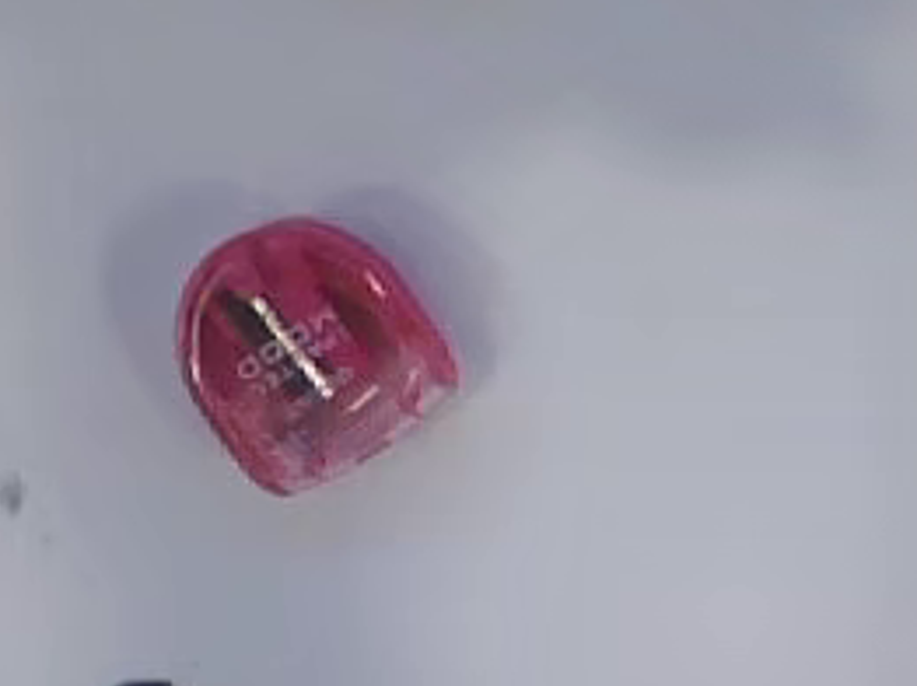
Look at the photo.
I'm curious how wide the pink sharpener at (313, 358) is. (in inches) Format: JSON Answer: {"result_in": 1.4}
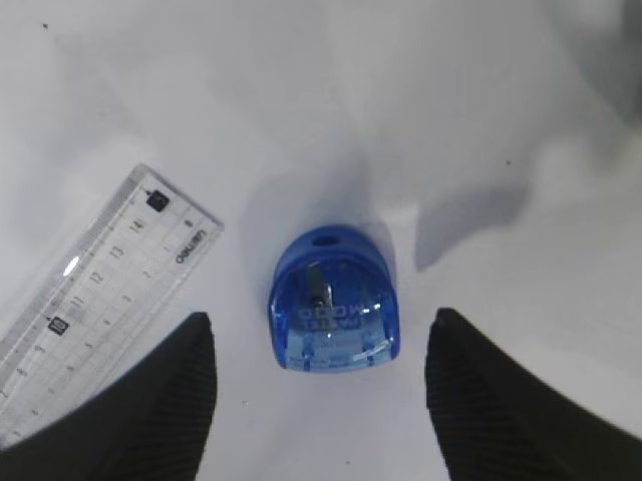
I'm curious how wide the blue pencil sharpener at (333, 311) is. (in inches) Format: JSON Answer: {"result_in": 1.4}
